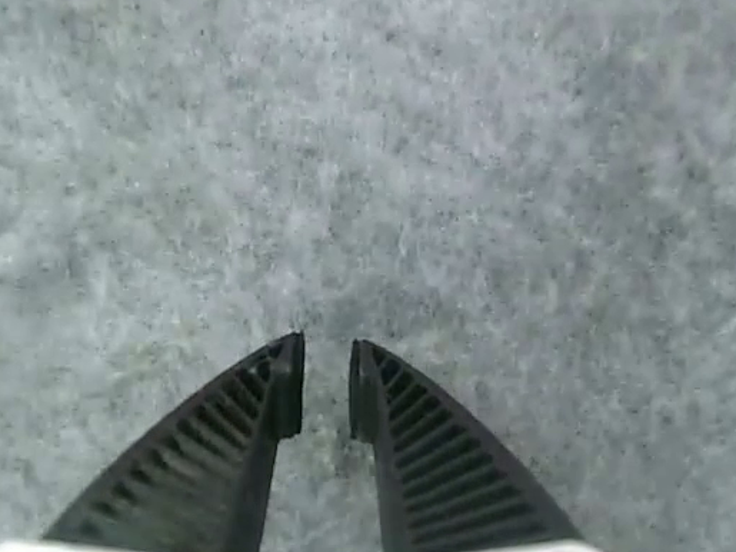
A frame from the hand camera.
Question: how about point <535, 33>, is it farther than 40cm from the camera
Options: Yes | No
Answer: No

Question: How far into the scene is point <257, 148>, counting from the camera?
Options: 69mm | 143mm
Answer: 143mm

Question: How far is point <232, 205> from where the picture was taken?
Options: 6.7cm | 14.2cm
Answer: 14.2cm

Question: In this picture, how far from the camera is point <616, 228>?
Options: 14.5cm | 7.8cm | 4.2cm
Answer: 14.5cm

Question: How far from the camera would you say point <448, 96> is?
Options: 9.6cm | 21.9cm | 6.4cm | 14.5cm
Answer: 14.5cm

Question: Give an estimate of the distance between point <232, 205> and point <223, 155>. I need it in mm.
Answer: 11mm

